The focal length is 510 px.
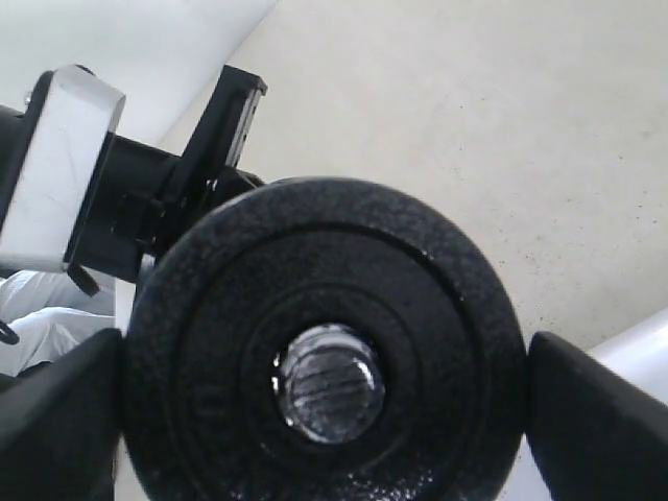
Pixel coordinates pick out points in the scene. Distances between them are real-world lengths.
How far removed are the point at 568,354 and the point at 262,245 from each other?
6.0 centimetres

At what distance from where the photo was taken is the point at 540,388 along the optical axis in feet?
0.328

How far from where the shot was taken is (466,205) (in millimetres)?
372

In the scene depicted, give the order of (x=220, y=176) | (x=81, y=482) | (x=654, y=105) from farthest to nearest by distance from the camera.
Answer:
(x=654, y=105), (x=220, y=176), (x=81, y=482)

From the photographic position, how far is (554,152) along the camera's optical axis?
1.128ft

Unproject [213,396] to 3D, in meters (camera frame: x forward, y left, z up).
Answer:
(0.096, 0.022, -0.031)

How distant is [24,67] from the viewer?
29.09 inches

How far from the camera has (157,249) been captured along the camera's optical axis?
0.754 feet

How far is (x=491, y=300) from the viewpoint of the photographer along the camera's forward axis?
10.0 centimetres

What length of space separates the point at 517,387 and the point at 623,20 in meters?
0.359

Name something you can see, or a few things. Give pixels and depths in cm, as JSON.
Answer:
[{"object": "black plate", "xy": [438, 314], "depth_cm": 9.9}]

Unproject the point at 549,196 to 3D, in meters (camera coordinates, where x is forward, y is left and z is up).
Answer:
(0.329, -0.138, 0.020)

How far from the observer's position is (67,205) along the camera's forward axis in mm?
169

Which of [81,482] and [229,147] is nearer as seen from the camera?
[81,482]

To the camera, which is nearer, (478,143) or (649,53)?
(649,53)

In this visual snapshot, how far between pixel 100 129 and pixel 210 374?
11.4cm

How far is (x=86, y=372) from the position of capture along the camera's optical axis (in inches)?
3.42

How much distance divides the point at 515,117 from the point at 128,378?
354mm
